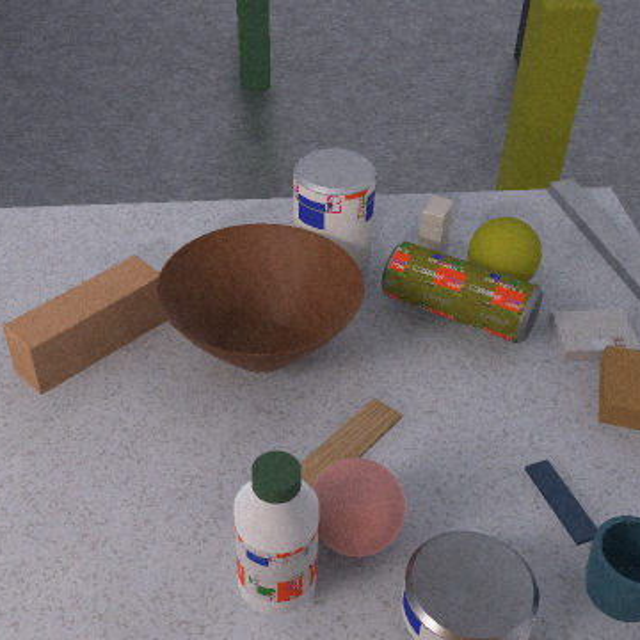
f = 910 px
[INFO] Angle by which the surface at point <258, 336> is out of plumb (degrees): 90°
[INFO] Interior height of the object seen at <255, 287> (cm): 6.9 cm
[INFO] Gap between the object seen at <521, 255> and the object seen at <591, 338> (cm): 3.7 cm
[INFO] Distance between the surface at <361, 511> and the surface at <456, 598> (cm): 7.9 cm
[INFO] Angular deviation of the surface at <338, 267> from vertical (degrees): 32°
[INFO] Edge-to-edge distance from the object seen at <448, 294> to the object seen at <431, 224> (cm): 3.1 cm
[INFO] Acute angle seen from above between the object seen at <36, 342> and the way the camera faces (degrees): 42°
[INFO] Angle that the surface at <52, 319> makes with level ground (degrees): 0°
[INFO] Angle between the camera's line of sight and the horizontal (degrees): 41°
